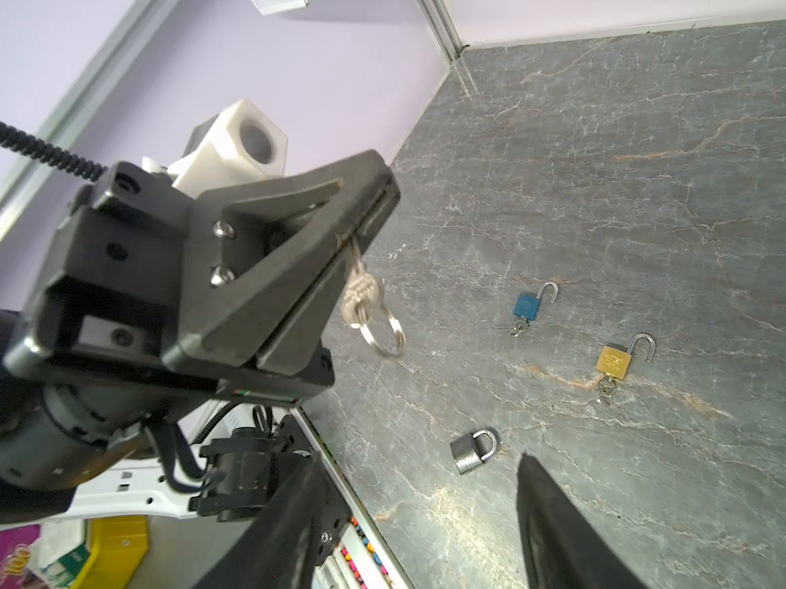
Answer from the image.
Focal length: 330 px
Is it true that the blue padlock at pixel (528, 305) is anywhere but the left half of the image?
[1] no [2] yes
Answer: [2] yes
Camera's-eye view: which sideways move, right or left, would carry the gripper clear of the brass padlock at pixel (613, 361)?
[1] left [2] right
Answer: [1] left
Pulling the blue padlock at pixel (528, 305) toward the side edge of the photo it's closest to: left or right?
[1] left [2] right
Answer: [2] right
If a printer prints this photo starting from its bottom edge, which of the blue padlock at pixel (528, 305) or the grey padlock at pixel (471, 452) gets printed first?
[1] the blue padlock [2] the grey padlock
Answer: [2] the grey padlock
